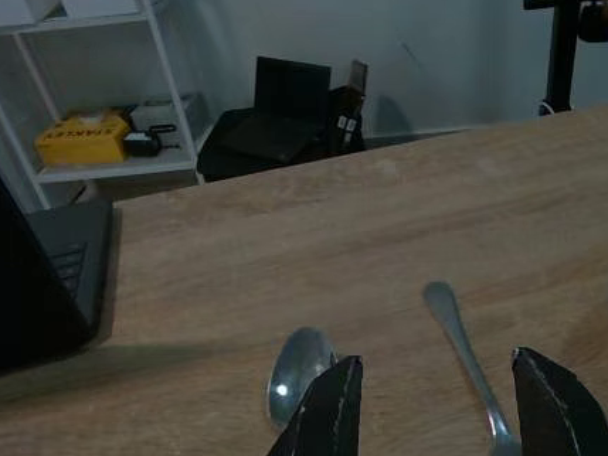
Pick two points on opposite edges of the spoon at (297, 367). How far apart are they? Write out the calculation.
Real size ~ 4.8 cm
Opposite edges: (267, 405), (324, 334)
Size in pixels = sqrt((324 - 267)**2 + (405 - 334)**2) = 91 px
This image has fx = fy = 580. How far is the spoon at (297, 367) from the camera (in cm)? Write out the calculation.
Depth = focal length * real size / size in pixels = 580 * 4.8 / 91 = 30.6 cm
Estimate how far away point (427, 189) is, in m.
0.472
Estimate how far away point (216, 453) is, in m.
0.289
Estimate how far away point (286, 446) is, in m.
0.082
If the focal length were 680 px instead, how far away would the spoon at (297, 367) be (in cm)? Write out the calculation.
Depth = focal length * real size / size in pixels = 680 * 4.8 / 91 = 35.9 cm
